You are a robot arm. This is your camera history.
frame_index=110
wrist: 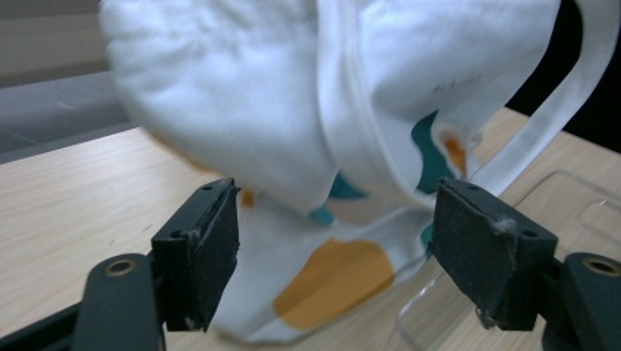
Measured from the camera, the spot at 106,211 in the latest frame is 13 inches away.
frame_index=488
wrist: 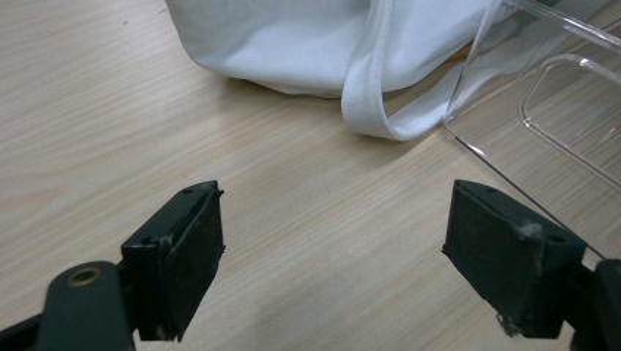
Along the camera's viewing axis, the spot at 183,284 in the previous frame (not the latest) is 3 inches out.
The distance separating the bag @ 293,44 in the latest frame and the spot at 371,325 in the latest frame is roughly 6 inches.
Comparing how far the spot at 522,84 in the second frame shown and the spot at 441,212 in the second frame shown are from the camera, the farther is the spot at 522,84 in the second frame shown.
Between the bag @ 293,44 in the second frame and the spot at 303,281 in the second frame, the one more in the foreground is the spot at 303,281 in the second frame.
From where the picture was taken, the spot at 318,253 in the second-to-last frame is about 10 inches away.
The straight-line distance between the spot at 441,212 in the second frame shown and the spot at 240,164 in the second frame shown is 4 inches.
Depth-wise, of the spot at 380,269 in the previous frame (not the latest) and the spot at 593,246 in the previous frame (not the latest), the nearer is the spot at 380,269 in the previous frame (not the latest).
